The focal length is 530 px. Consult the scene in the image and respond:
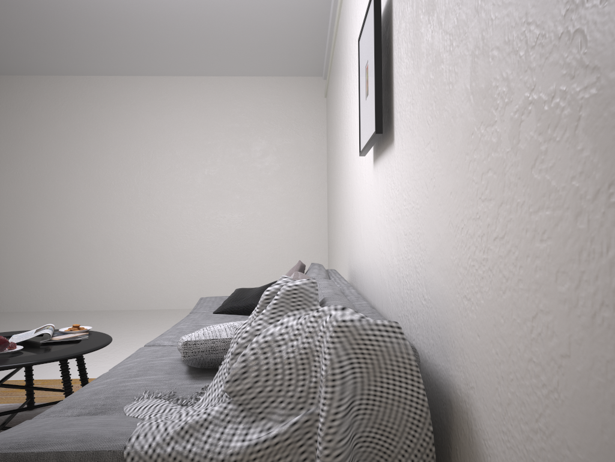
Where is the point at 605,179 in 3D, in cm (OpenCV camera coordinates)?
(32, -6, 62)

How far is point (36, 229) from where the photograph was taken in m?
7.25

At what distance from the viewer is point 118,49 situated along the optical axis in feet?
20.7

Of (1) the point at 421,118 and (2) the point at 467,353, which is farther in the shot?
(1) the point at 421,118

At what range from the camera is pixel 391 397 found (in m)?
1.20

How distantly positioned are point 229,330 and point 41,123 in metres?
6.63

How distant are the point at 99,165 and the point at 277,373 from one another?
688 cm

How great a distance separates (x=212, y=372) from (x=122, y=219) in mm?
5886

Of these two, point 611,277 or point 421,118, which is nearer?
point 611,277

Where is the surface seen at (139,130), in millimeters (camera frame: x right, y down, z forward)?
(-2606, -1386, 7330)

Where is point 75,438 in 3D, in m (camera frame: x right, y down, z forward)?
(-0.57, 0.46, 1.19)

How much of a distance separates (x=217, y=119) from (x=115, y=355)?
394cm

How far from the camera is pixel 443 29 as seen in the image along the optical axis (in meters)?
1.31

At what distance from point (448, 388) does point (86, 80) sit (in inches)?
293

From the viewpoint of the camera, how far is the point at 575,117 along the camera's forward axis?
68 centimetres

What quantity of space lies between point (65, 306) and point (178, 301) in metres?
1.51

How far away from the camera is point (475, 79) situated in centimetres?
107

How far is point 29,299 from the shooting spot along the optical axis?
7.23 meters

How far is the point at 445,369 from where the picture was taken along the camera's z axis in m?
1.32

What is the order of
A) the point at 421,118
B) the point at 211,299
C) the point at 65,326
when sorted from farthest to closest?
1. the point at 65,326
2. the point at 211,299
3. the point at 421,118

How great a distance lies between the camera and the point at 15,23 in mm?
5529

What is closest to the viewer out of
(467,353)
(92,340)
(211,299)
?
(467,353)

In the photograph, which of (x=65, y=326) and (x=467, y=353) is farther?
(x=65, y=326)
